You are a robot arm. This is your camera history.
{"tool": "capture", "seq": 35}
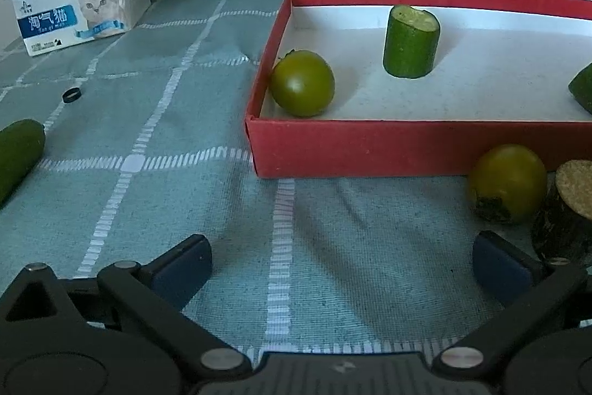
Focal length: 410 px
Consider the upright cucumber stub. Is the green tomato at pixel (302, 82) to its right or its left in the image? left
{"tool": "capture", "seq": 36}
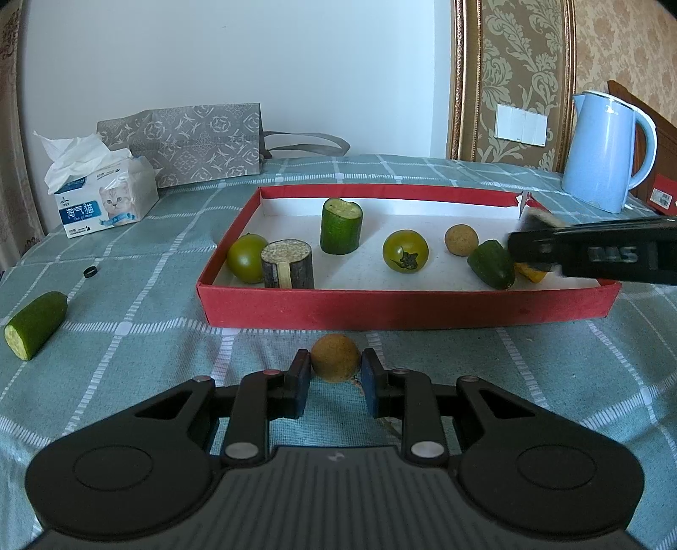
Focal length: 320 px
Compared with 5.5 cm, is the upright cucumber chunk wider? no
